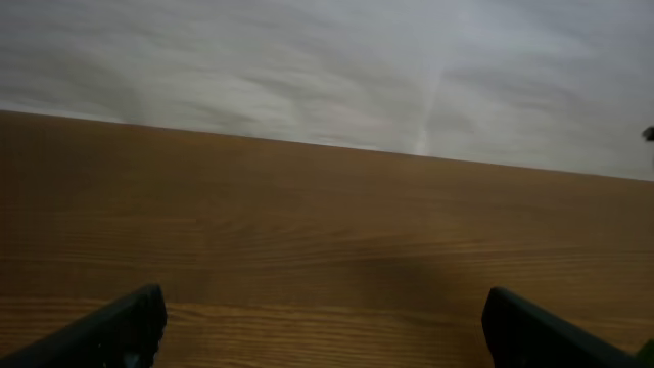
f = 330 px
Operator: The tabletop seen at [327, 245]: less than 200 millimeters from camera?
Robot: Nope.
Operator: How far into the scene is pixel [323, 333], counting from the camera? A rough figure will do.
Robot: ~288 millimeters.
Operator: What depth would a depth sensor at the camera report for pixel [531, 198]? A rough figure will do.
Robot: ~586 millimeters.
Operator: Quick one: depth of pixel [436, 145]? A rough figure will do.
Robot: ~674 millimeters.
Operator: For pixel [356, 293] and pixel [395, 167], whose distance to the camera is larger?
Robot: Pixel [395, 167].
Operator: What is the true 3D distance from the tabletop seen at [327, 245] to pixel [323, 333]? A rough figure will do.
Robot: ~120 millimeters.
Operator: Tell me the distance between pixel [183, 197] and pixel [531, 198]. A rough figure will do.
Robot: ~577 millimeters.
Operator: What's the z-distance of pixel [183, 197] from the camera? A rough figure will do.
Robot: ~436 millimeters.
